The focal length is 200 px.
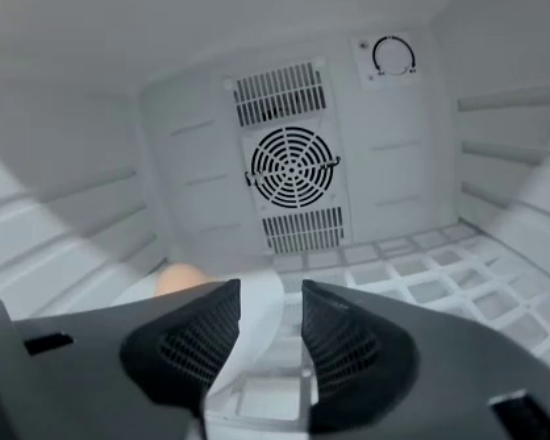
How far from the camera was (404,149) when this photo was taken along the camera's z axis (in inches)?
6.57

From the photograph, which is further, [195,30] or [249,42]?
[249,42]

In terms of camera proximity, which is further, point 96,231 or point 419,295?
point 96,231

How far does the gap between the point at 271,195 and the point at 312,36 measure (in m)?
0.163

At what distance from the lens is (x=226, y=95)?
6.67 inches

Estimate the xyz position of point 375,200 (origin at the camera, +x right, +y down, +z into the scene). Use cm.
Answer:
(10.4, -1.7, 19.2)

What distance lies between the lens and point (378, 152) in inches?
6.78

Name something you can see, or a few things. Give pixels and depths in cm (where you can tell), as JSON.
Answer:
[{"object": "wire shelf", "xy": [446, 286]}, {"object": "fan grille", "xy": [294, 167], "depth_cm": 18.5}]

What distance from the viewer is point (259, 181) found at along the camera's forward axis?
198 millimetres

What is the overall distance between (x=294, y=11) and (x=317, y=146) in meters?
0.124

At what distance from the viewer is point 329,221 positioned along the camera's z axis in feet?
0.683

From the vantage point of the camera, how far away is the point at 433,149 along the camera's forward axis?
161 mm

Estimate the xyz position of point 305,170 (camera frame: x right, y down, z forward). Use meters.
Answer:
(0.030, -0.047, 0.186)

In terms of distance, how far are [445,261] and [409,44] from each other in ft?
0.662

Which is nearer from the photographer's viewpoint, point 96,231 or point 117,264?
point 96,231

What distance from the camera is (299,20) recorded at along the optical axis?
120mm

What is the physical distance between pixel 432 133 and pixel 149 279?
1.095ft

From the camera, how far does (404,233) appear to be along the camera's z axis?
7.89 inches
